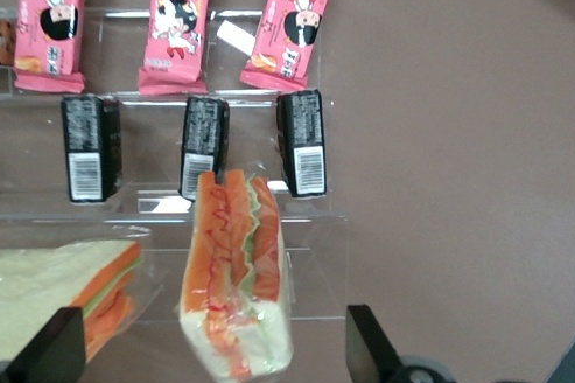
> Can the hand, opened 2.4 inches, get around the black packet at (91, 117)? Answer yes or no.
Yes.
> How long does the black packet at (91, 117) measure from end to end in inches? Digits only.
2.9
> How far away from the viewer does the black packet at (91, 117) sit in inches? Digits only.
11.9
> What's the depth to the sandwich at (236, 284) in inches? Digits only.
8.3
